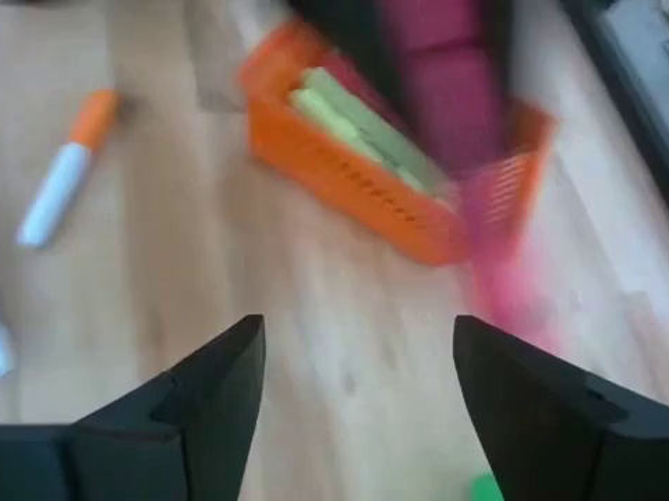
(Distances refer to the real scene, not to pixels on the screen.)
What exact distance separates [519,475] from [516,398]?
0.013 metres

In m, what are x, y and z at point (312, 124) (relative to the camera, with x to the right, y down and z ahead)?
(-0.010, -0.059, 0.212)

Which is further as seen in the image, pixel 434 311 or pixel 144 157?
pixel 434 311

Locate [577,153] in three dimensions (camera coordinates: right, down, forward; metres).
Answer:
(0.190, -0.076, 0.360)

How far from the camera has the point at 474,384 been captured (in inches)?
3.72

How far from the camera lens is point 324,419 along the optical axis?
0.683 feet

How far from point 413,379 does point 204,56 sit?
0.218 m

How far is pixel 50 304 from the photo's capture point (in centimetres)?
18.4

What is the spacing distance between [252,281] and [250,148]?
78mm

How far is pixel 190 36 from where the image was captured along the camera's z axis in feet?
0.871

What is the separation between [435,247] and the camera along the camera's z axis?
9.63 inches

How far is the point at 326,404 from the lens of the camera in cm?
21.2

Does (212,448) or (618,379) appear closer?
(212,448)

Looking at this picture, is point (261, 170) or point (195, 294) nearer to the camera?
point (195, 294)

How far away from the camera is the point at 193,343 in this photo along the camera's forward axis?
0.655 feet

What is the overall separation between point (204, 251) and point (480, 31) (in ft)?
0.517

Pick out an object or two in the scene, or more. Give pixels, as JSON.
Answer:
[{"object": "orange bin", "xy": [386, 162]}]

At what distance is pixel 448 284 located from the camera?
0.869 ft
